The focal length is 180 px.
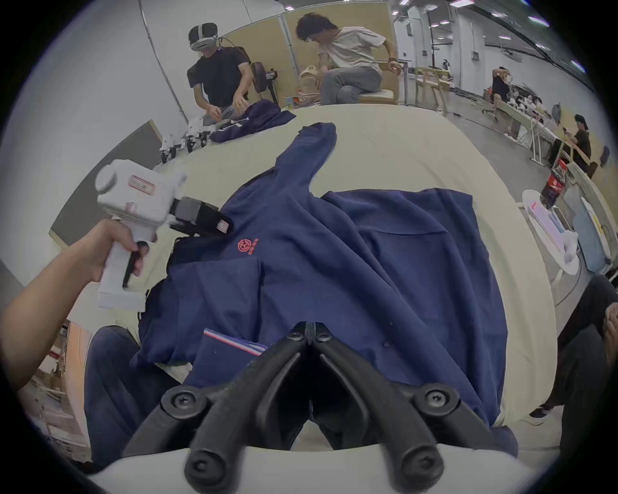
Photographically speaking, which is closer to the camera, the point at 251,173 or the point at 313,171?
the point at 313,171

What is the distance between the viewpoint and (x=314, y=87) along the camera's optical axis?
1.274 meters

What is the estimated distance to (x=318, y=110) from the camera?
2.422 ft

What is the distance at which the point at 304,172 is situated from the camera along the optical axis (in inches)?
14.52

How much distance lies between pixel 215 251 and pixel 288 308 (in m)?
0.172

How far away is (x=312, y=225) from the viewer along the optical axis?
270 millimetres

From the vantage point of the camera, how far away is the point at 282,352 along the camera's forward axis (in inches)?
3.05

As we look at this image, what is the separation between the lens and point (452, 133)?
1.453 feet

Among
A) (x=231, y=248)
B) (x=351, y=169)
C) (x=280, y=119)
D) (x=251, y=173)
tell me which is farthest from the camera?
(x=280, y=119)

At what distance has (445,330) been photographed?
0.525 ft

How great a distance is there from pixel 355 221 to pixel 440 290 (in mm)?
155

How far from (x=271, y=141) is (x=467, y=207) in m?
0.614

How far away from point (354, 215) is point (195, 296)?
0.262 meters

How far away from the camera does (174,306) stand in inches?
8.55

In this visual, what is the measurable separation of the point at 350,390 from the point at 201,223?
0.924ft

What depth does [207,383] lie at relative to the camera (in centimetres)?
14.3

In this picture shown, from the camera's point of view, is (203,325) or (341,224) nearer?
(203,325)

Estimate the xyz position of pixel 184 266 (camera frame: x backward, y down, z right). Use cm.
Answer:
(-23.8, 3.0, -19.0)

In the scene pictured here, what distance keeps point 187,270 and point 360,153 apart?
17.52 inches

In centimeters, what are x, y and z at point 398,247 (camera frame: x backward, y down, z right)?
(-23.1, 0.0, 12.3)

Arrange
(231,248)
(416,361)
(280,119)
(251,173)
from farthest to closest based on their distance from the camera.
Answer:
(280,119) → (251,173) → (231,248) → (416,361)

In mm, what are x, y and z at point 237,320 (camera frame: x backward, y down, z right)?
(-200, 89, -87)

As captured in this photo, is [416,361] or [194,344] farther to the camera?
[194,344]
